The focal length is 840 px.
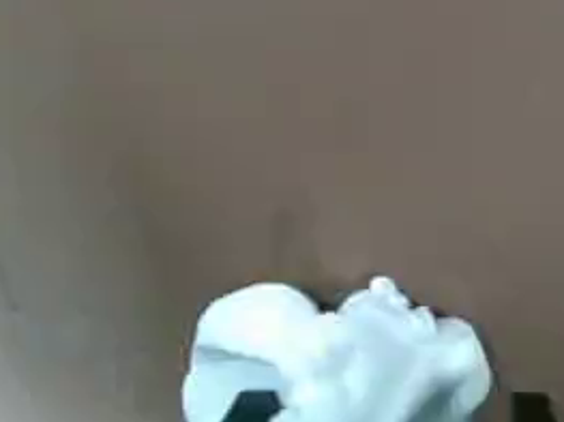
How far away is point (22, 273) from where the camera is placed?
0.17m

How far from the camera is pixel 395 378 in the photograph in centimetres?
14.7

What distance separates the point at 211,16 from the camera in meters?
0.14

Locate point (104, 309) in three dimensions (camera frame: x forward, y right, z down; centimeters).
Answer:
(16.8, -3.3, 1.8)

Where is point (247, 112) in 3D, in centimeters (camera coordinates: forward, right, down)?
(14.8, -0.5, -1.7)

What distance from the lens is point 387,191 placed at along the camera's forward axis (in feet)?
0.49

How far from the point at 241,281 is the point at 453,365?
1.68 inches

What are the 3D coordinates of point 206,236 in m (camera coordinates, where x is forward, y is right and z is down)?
(0.159, -0.013, 0.005)

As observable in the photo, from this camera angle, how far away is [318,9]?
0.14 meters

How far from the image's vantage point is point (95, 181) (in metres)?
0.16

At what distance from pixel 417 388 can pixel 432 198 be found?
34 mm

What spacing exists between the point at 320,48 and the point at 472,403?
0.07 meters

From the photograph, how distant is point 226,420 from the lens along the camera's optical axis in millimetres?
143

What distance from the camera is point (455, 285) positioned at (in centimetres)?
15.6

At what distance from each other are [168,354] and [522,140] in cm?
8.0

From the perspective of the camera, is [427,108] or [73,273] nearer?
[427,108]

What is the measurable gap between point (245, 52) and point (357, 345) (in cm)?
5.4

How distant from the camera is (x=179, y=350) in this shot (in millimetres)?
169

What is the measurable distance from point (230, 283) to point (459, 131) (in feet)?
0.17
